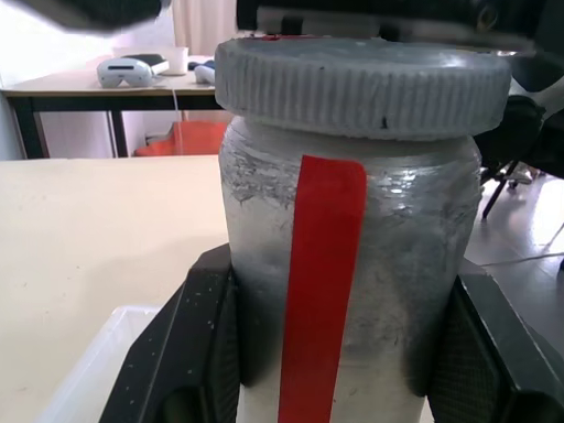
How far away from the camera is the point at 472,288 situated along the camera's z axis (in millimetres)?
73

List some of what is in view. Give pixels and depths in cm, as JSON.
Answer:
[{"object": "jar", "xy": [346, 295], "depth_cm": 6.5}]

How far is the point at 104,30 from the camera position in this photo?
7.9 centimetres

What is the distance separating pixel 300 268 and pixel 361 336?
1.6 cm

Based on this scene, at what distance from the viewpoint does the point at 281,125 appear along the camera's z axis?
6.2 cm

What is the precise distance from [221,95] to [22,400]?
0.833 ft

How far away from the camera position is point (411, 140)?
0.197ft

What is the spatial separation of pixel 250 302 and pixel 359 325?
2.0 centimetres

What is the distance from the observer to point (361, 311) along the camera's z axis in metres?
0.067

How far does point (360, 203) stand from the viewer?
6.1cm

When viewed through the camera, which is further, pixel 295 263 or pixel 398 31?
pixel 398 31

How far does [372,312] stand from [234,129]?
0.122 feet

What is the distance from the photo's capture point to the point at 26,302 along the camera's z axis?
13.15 inches

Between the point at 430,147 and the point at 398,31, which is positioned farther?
the point at 398,31

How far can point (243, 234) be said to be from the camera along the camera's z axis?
0.239 feet

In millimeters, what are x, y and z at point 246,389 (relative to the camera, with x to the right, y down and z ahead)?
(-7, 36, 85)

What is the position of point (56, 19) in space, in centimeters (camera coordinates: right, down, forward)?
(-3.7, -3.2, 7.4)
